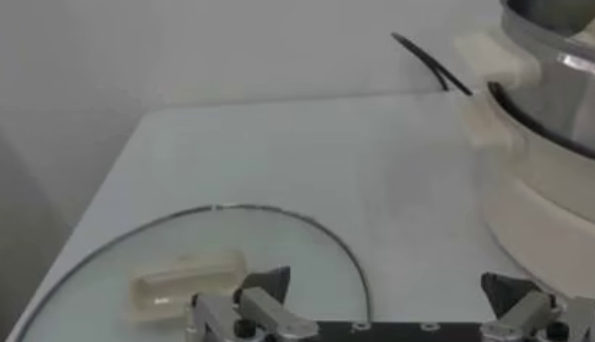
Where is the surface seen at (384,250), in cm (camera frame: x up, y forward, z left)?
(-7.8, 46.3, -8.7)

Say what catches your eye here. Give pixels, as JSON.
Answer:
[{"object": "round glass lid", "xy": [85, 329]}]

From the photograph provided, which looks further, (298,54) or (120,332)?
(298,54)

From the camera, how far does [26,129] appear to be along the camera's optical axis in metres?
0.746

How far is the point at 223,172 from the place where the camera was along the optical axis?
1.932ft

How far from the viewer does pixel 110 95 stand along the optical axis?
2.361 feet

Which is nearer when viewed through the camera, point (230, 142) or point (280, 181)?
point (280, 181)

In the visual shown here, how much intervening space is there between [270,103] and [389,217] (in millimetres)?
305

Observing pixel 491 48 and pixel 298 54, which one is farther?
pixel 298 54

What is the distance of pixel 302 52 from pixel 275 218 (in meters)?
0.284

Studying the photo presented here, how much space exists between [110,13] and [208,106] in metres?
0.175

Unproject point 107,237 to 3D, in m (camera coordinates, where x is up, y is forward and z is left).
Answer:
(-0.067, 0.507, 0.188)

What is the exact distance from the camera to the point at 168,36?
26.49 inches

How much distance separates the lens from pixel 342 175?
22.42 inches

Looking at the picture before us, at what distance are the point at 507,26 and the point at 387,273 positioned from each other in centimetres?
24.0

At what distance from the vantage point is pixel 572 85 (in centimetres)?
30.3

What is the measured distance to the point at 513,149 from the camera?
1.185 ft

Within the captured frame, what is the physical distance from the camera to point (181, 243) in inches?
18.92
